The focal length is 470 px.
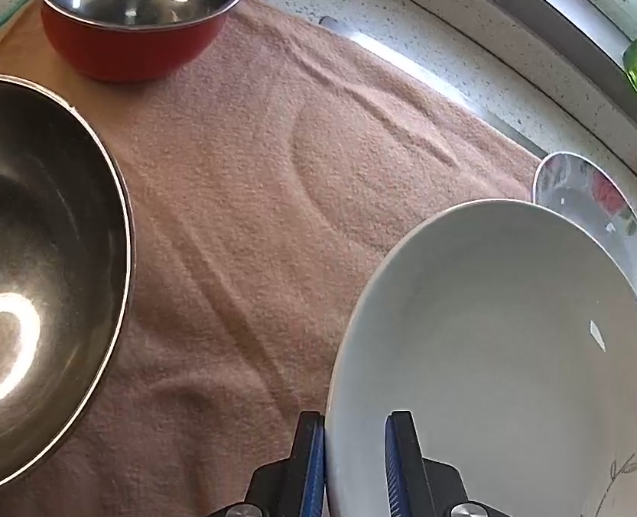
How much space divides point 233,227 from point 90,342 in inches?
3.92

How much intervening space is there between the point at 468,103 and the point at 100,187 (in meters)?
0.34

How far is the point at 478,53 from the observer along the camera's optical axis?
1.410 ft

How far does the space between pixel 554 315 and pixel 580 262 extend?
0.03 m

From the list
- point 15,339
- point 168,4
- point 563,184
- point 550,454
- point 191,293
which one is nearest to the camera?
point 15,339

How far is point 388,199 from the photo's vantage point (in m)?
0.27

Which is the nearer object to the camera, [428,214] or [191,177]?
[191,177]

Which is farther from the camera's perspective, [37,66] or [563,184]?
[563,184]

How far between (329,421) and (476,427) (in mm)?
76

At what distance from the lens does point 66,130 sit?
5.71 inches

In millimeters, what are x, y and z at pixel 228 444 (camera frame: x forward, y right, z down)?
(192, -41, 81)

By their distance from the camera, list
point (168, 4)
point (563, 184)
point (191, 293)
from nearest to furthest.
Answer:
point (191, 293)
point (168, 4)
point (563, 184)

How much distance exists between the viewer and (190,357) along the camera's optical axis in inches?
7.87

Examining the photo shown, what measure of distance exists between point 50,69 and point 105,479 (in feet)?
0.68

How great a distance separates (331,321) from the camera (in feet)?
0.75

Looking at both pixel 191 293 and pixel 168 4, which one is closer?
pixel 191 293

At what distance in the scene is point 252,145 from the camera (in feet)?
0.81

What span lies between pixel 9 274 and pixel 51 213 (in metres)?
0.03

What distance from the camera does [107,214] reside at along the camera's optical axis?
146 mm

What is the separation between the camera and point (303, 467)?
0.303 feet

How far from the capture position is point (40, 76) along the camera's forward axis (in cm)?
20.8

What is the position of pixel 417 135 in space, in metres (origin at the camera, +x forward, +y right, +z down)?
(0.298, 0.064, -0.082)

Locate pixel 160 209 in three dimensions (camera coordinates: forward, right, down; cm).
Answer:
(21.4, -7.5, -2.4)
